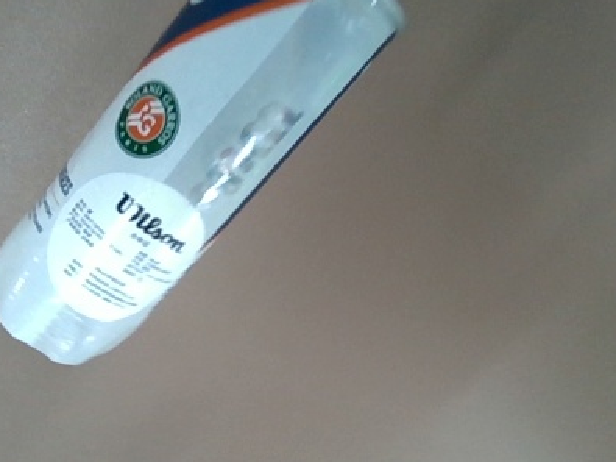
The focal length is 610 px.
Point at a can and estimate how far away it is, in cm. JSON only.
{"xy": [192, 138], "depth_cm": 23.3}
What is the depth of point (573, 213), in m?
0.340
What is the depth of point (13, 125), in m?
0.292
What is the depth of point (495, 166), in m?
0.323
